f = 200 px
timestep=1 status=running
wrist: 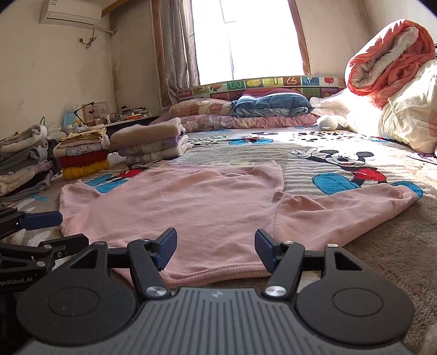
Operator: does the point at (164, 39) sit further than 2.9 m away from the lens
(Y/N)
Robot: N
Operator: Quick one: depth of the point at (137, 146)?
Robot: around 0.645 m
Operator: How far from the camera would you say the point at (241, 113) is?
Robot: around 1.357 m
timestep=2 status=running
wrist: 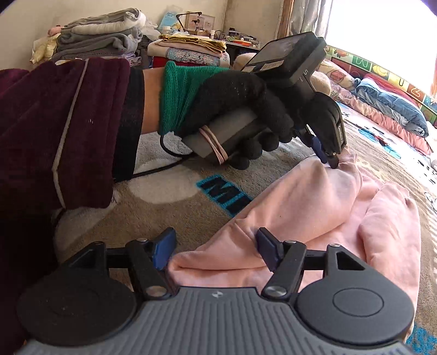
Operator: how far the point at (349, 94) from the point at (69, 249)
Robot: around 1.381 m
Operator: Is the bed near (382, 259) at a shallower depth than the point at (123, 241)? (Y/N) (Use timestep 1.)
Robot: Y
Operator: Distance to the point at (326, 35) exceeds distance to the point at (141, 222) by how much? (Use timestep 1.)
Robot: around 0.997 m
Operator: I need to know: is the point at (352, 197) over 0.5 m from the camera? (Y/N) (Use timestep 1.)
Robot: N
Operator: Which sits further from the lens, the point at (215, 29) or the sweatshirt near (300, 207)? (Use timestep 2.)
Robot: the point at (215, 29)
